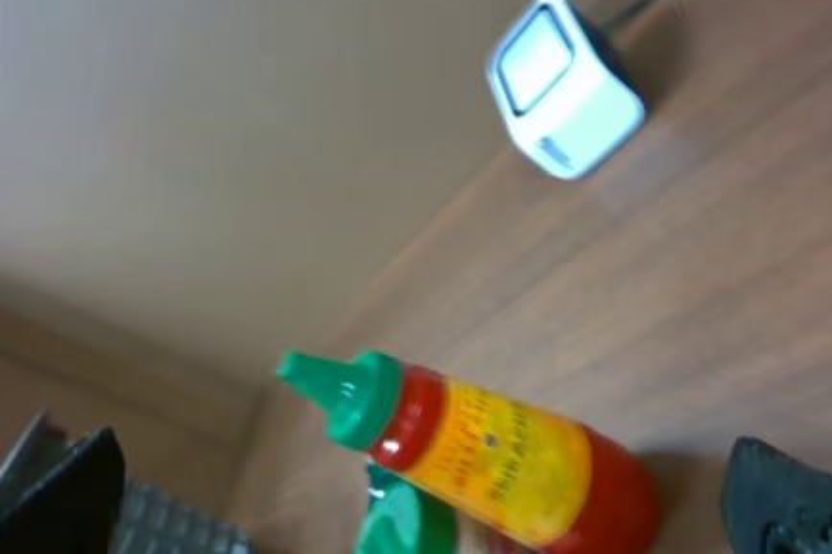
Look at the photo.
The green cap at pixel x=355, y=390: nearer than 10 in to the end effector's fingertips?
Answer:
Yes
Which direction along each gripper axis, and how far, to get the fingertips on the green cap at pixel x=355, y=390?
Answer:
1.1 in left, 3.3 in down and 4.9 in forward
